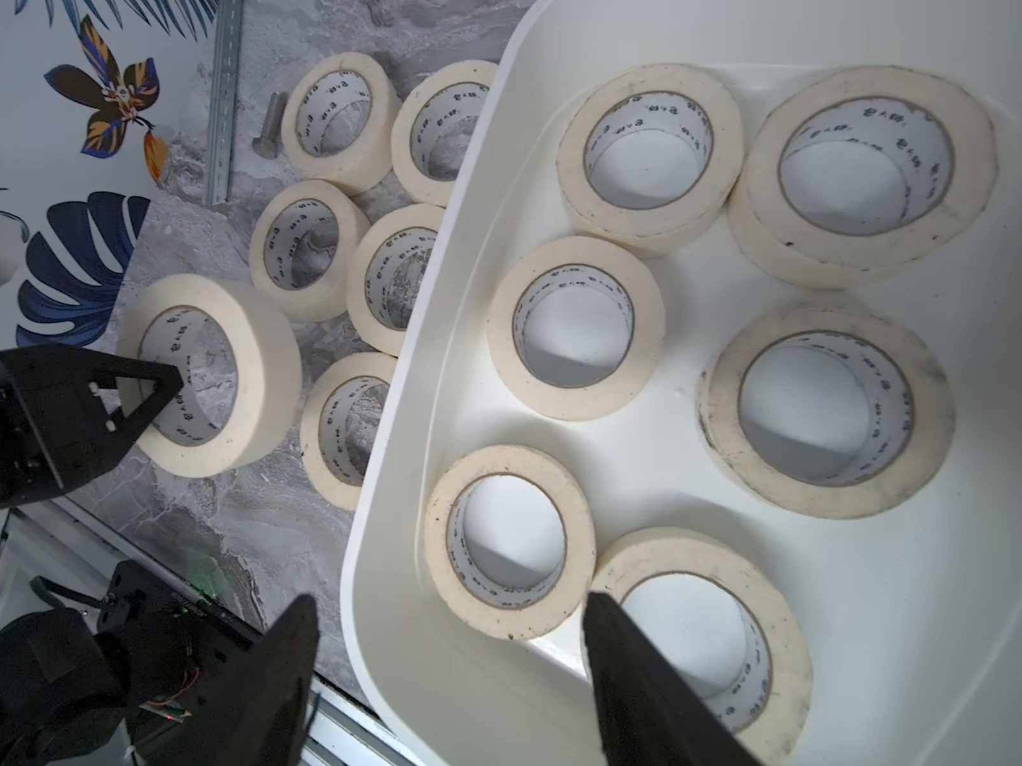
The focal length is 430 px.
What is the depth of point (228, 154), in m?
0.478
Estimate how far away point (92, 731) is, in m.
0.298
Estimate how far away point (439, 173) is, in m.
0.390
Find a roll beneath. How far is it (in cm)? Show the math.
Position in the image: (903, 113)
Endpoints: (807, 88), (912, 261)
Span in the image = √((912 − 807)² + (261 − 88)²) = 202 px
Physical span ≈ 11.8 cm
Depth = focal length × physical span ÷ span in the image = 430 × 11.8 ÷ 202 = 25.1 cm
